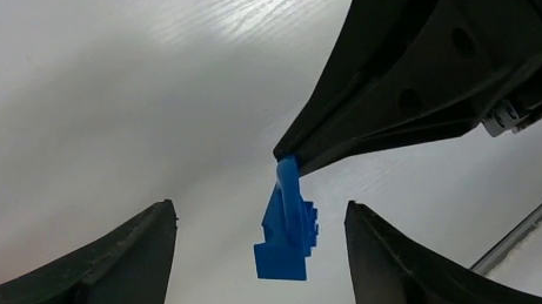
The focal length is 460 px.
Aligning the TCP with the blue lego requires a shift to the right.
